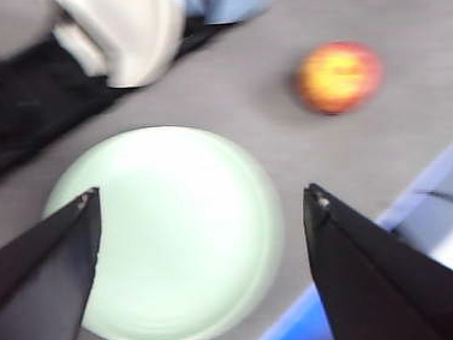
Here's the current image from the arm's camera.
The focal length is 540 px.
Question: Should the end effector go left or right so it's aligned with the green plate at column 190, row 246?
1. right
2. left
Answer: 2

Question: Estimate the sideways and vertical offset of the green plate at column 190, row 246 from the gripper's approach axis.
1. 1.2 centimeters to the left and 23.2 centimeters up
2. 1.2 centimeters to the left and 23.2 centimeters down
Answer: 2

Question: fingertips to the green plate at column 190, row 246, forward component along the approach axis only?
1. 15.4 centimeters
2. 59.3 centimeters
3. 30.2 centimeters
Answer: 3

